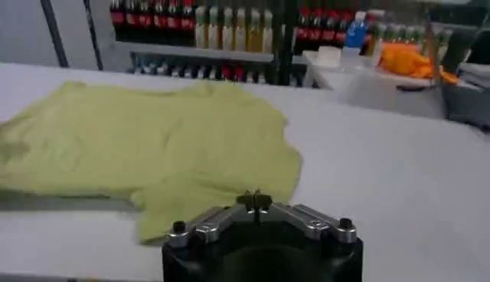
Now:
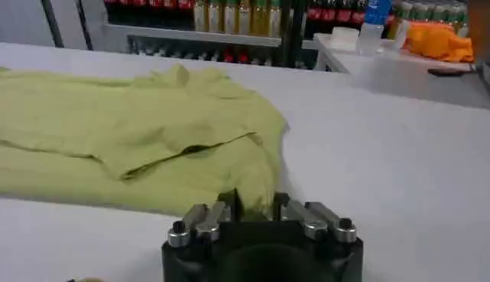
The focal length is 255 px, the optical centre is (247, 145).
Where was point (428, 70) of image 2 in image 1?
[397, 87]
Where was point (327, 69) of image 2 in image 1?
[314, 84]
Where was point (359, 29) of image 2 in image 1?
[341, 48]
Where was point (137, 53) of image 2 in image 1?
[141, 68]
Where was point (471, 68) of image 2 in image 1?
[430, 84]
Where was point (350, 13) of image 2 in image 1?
[333, 32]
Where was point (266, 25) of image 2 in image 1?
[259, 43]
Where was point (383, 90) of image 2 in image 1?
[360, 104]
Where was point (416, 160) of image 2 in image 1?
[381, 156]
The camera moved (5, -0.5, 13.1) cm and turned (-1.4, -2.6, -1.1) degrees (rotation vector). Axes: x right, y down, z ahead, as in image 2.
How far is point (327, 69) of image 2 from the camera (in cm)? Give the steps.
In image 1: (314, 84)
Lens distortion: small
Without the rotation = (314, 84) rotated by (1.4, 2.6, 1.1) degrees = (328, 78)
Shift in y = 78 - 69 = 9 px, too small to triangulate
Estimated depth ≈ 111.4 cm
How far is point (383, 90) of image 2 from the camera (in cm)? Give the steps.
In image 1: (360, 104)
Lens distortion: small
Without the rotation = (360, 104) rotated by (1.4, 2.6, 1.1) degrees = (376, 99)
Shift in y = 99 - 90 = 9 px, too small to triangulate
Estimated depth ≈ 51.3 cm
